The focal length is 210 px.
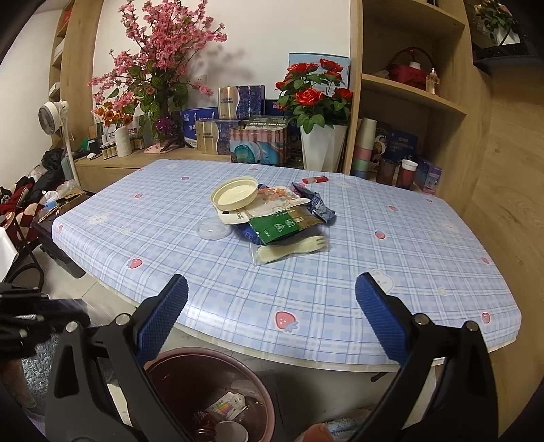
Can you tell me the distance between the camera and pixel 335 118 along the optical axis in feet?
2.03

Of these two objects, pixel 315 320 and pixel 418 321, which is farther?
pixel 315 320

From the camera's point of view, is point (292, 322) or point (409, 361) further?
point (292, 322)

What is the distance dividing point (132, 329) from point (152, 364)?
0.36m

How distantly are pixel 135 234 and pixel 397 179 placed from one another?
839 millimetres

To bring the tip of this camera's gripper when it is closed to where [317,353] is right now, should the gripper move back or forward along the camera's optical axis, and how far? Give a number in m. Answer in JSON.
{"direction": "forward", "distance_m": 0.076}

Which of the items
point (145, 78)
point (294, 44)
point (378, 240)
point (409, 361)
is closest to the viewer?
point (409, 361)

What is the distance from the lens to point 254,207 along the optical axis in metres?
0.37

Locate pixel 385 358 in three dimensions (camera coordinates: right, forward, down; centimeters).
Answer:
(13.8, 18.7, 17.3)

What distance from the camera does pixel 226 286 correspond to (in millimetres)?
277

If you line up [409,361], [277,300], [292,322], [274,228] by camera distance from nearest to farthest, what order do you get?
1. [409,361]
2. [292,322]
3. [277,300]
4. [274,228]

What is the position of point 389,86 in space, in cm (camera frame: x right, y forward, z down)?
(37.9, 49.9, -42.5)

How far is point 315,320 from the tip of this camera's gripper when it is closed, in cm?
14.9

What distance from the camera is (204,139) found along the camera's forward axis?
37.09 inches

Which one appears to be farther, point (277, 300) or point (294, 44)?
point (294, 44)

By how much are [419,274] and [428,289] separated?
36 millimetres

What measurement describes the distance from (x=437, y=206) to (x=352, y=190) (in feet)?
1.07

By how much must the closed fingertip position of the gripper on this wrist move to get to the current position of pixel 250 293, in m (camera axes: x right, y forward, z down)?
(-0.030, 0.140, 0.066)

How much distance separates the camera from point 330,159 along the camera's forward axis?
0.71 m

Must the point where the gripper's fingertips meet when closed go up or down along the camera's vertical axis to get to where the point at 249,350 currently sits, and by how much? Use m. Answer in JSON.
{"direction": "down", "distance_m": 0.125}

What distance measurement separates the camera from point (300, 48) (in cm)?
77.1

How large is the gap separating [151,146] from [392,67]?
1371 mm

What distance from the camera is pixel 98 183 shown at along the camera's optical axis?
3.577ft

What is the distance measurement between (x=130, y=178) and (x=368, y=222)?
2.523 feet

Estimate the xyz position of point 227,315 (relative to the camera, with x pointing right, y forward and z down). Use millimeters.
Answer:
(-56, 239, 123)

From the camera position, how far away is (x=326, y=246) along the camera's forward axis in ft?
1.19

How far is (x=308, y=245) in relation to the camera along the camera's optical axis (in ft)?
1.11
